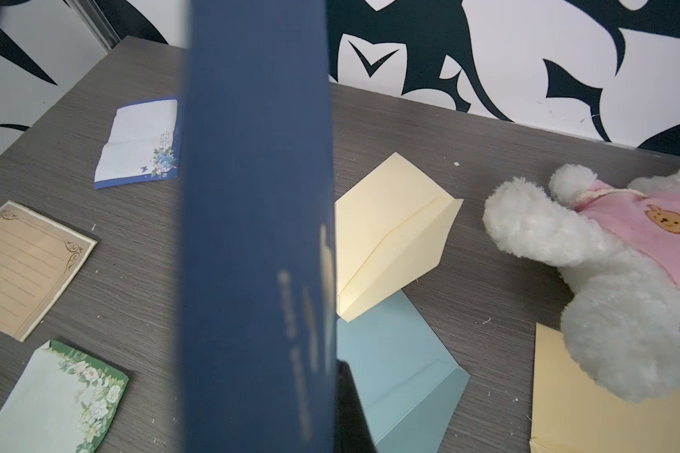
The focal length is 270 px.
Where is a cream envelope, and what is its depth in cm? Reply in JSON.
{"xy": [396, 212], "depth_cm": 36.6}
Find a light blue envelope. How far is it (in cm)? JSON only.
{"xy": [410, 378], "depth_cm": 28.1}
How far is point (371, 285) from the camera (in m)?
0.323
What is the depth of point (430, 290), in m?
0.321
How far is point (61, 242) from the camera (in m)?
0.365
